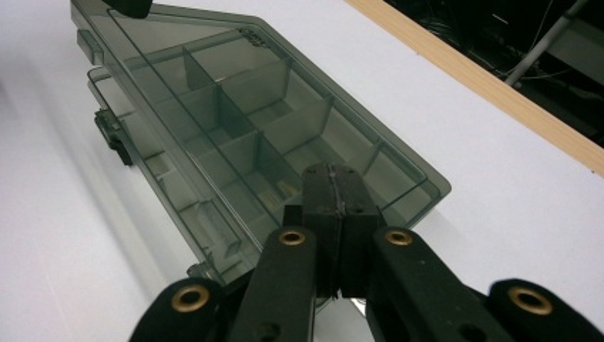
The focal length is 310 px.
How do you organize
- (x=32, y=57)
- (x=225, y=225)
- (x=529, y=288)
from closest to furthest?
(x=529, y=288) < (x=225, y=225) < (x=32, y=57)

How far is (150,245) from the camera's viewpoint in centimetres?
17.9

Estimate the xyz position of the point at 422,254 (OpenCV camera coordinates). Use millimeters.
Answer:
(26, 18, 66)

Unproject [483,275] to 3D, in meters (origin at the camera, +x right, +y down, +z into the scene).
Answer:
(0.120, 0.070, 0.203)

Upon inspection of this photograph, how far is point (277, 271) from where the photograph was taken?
0.200 feet

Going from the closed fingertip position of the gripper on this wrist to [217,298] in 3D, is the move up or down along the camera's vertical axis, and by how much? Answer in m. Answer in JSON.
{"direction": "down", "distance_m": 0.017}

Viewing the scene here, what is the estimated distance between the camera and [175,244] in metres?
0.18

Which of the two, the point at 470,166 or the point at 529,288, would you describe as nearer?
the point at 529,288

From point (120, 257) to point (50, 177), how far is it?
74mm

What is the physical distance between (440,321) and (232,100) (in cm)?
20.5

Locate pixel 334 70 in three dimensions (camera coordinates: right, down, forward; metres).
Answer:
(0.032, -0.099, 0.307)

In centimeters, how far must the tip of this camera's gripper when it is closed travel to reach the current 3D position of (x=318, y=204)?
2.9

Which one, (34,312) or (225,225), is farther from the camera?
(34,312)

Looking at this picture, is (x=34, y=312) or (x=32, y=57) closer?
(x=34, y=312)

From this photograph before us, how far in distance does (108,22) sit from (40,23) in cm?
16.4

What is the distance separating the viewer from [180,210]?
0.15 meters

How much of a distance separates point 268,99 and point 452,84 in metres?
0.20

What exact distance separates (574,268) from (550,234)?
26mm

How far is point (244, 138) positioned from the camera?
0.18 metres

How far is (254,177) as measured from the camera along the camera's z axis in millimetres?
213

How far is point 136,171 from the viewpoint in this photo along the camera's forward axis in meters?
0.20

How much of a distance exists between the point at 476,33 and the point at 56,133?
187.6cm

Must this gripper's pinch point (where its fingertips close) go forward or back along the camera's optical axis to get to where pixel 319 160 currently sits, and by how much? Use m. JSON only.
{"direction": "forward", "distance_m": 0.125}

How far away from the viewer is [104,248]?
0.17 metres

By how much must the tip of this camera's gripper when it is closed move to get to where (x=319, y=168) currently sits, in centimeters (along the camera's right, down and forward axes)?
(-0.2, -0.7, 0.1)

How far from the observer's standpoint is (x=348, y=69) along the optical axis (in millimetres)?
312

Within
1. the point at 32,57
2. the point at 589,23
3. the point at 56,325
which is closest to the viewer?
the point at 56,325
